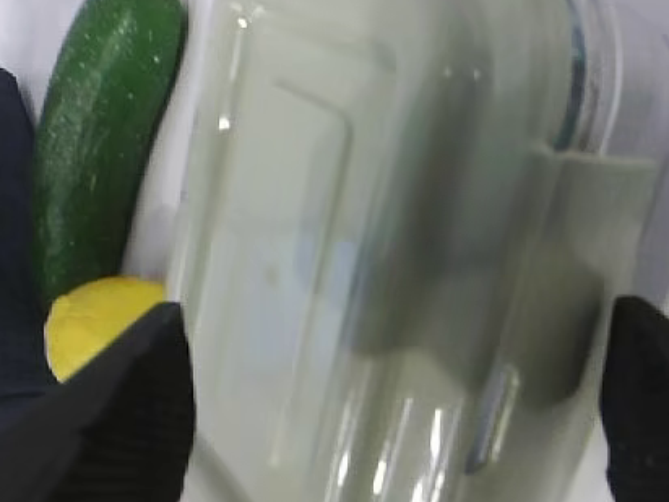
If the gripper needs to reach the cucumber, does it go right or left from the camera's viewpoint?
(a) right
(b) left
(b) left
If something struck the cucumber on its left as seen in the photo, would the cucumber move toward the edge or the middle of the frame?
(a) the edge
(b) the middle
(b) the middle
